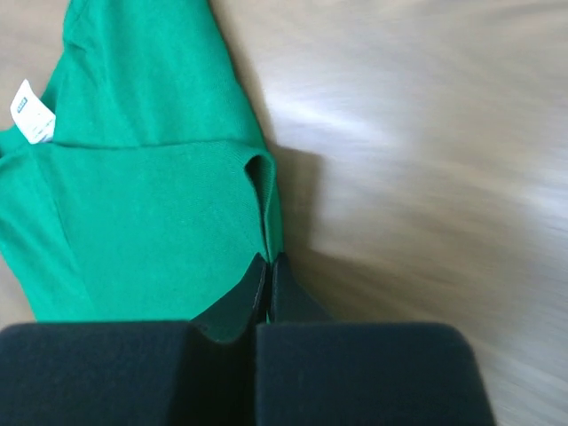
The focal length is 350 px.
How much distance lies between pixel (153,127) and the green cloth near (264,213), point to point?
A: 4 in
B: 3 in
B
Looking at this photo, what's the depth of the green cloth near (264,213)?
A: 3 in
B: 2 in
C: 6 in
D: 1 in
C
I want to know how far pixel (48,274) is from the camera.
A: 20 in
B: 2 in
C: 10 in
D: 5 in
C
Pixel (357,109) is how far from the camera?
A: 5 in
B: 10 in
A
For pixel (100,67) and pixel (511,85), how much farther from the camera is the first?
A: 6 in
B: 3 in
B
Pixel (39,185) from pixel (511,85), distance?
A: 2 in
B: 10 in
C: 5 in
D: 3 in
B
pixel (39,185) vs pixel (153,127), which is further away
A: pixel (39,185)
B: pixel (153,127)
A
